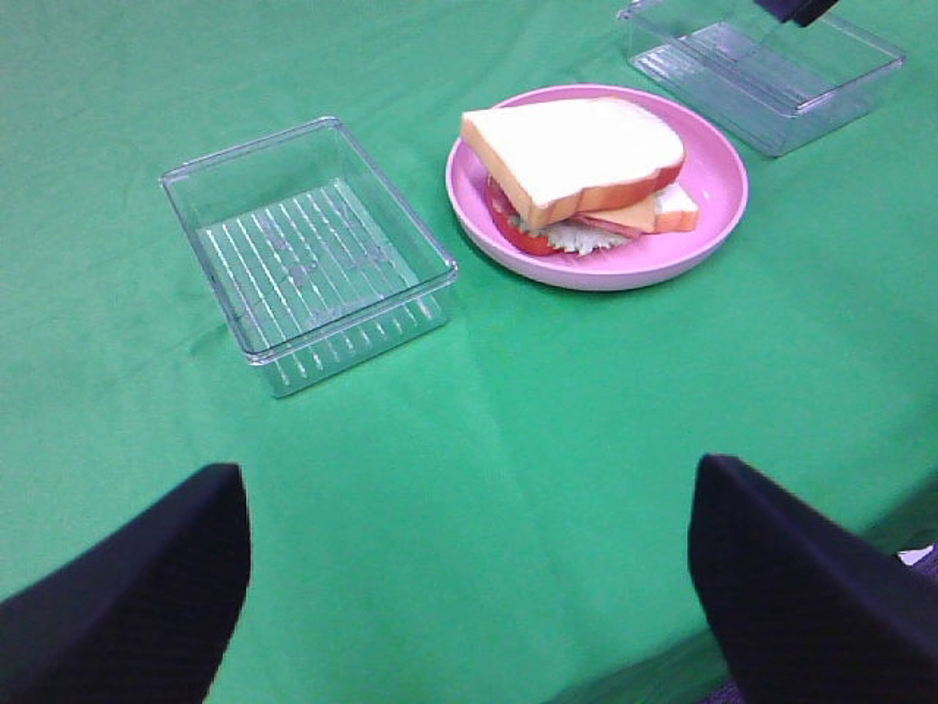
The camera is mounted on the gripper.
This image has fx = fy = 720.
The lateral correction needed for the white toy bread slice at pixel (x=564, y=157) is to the right.
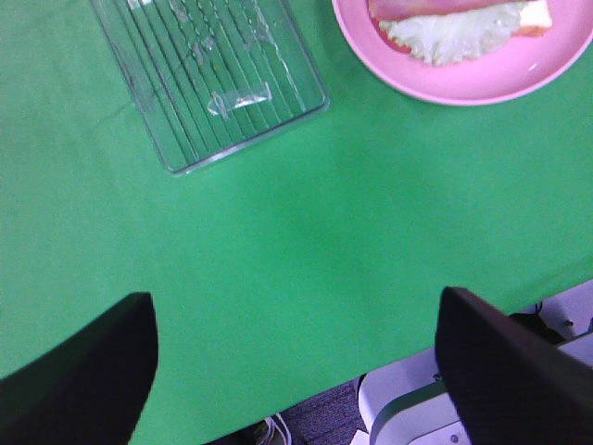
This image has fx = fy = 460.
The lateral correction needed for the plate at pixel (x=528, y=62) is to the right.
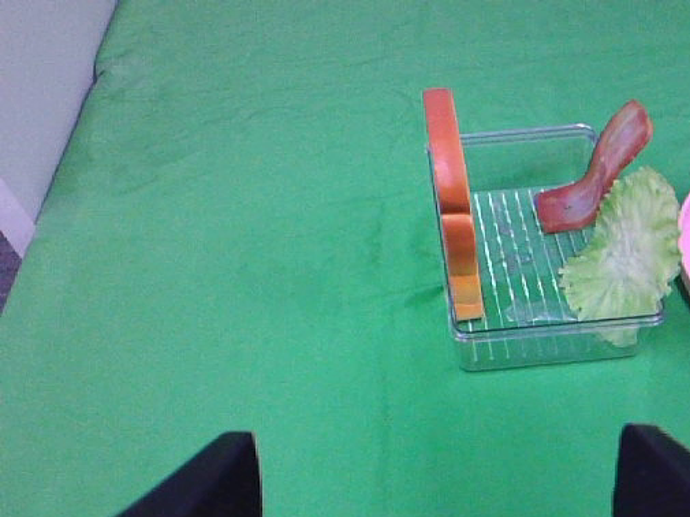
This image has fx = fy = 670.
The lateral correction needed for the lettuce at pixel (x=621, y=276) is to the right.
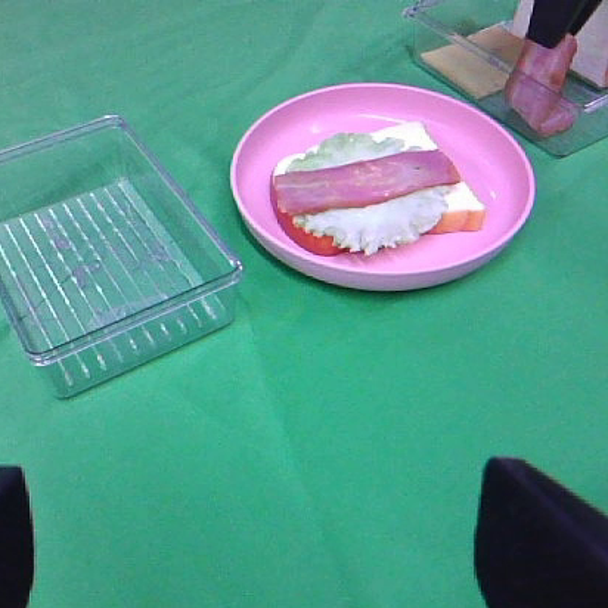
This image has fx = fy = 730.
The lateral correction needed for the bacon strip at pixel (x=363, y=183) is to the right.
